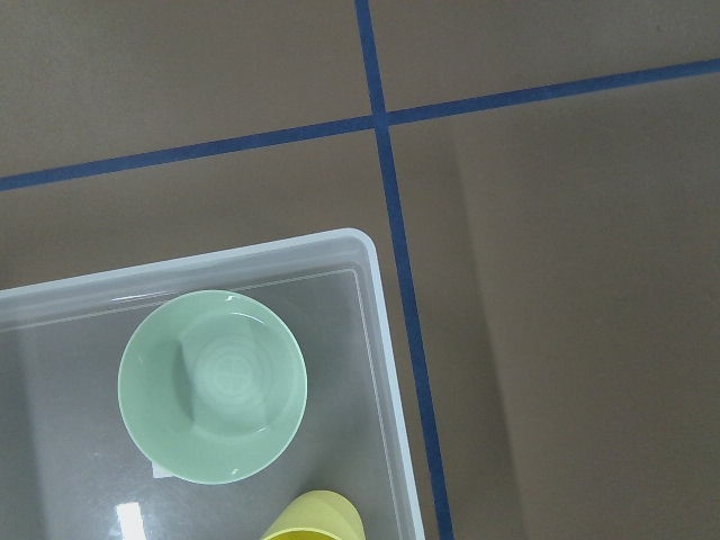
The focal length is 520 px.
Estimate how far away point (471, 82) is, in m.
0.369
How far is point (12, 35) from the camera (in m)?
0.381
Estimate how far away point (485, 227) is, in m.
0.365
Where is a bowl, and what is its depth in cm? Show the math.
Position in the image: (214, 377)
Edges: (212, 290), (212, 483)
Apparent size = 483 - 290 = 193 px
Real size ≈ 12.2 cm
Distance from the camera = focal length · real size / apparent size = 520 · 12.2 / 193 = 32.9 cm
